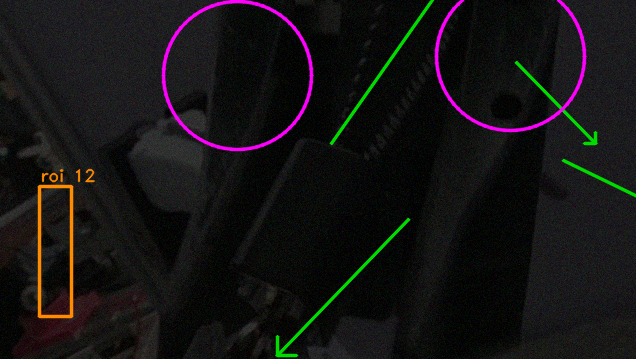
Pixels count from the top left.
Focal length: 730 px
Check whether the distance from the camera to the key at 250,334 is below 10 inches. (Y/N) Y
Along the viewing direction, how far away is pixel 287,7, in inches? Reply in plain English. That's 8.4 inches.
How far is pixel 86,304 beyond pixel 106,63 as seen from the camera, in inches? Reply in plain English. Close to 27.4 inches.
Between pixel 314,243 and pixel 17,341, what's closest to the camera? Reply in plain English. Pixel 314,243.
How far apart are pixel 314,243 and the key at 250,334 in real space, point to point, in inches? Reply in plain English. About 1.2 inches.
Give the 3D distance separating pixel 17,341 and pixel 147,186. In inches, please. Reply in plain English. I'd say 48.4 inches.
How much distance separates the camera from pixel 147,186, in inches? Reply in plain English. Looks like 20.9 inches.
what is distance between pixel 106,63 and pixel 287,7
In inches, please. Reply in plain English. The distance is about 23.4 inches.
